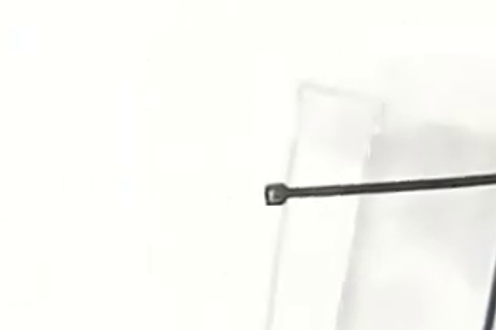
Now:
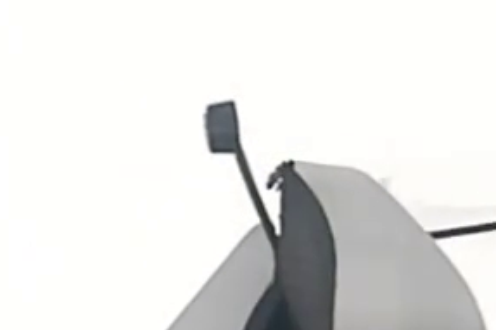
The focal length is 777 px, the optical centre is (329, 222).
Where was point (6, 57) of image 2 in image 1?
out of view
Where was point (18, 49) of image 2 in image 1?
out of view
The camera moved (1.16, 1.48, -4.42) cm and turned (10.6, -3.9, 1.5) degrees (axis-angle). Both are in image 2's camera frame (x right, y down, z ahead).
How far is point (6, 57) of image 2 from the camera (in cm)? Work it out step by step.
Match in image 1: out of view, so can't triangulate
Depth ≈ 33.4 cm
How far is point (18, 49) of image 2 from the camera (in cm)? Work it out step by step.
Match in image 1: out of view, so can't triangulate
Depth ≈ 33.0 cm
